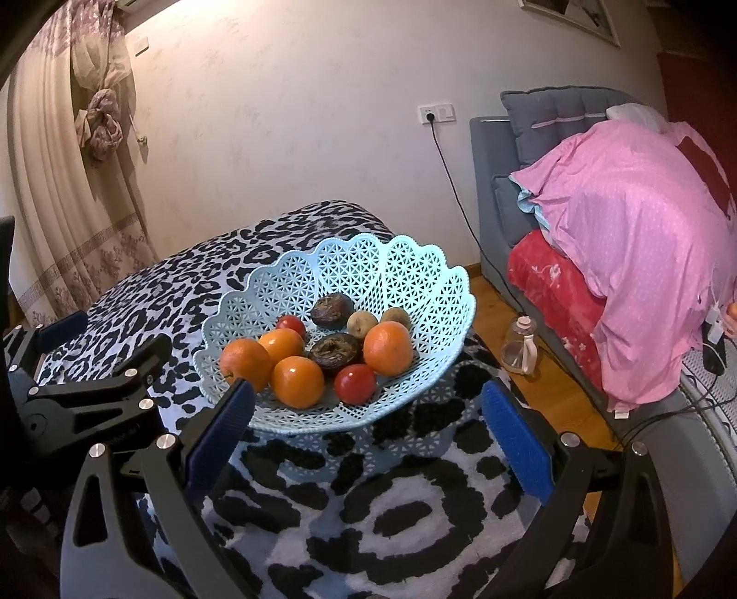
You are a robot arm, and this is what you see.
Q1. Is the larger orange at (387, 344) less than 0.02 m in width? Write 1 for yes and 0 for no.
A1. 0

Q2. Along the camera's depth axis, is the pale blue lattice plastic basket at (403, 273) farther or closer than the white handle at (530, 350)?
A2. closer

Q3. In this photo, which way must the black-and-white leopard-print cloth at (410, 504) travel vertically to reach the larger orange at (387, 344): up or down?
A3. up

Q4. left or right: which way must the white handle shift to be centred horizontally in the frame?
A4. left

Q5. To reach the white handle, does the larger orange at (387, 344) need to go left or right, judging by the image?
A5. right

